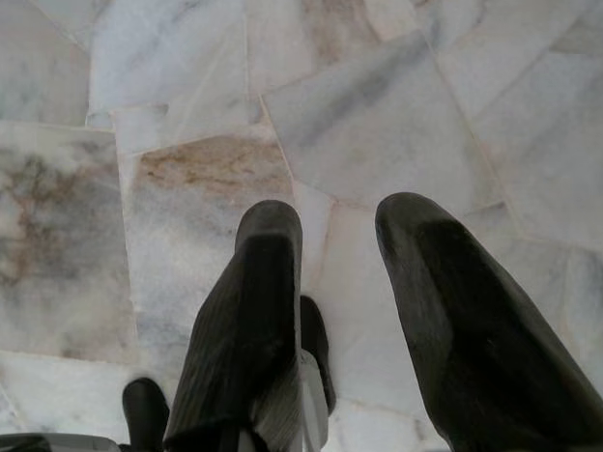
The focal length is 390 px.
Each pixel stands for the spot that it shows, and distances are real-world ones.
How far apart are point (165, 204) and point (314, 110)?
1.035ft

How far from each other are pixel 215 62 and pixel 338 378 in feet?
1.984

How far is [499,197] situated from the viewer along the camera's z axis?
653mm

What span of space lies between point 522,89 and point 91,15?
82.8 centimetres

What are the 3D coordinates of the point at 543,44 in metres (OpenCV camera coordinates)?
(0.429, -0.321, 0.680)

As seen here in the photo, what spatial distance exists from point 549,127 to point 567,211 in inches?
5.80

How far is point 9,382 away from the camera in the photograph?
27.18 inches

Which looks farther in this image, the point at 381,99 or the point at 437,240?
the point at 381,99

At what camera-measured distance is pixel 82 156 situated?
2.367 feet

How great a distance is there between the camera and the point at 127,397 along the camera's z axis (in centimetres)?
65.7

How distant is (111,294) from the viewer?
68.6 centimetres

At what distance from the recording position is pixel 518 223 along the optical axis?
64.7 centimetres

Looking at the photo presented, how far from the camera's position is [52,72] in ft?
2.462

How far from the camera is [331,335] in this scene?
25.50 inches

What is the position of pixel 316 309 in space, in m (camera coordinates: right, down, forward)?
(0.024, 0.139, 0.651)

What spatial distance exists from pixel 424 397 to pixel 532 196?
2.238 feet

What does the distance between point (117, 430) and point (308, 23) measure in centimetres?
79.8

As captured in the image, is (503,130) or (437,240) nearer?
(437,240)

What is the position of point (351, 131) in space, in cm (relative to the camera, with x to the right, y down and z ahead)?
(8.7, -16.6, 68.2)

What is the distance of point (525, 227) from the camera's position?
2.117 ft
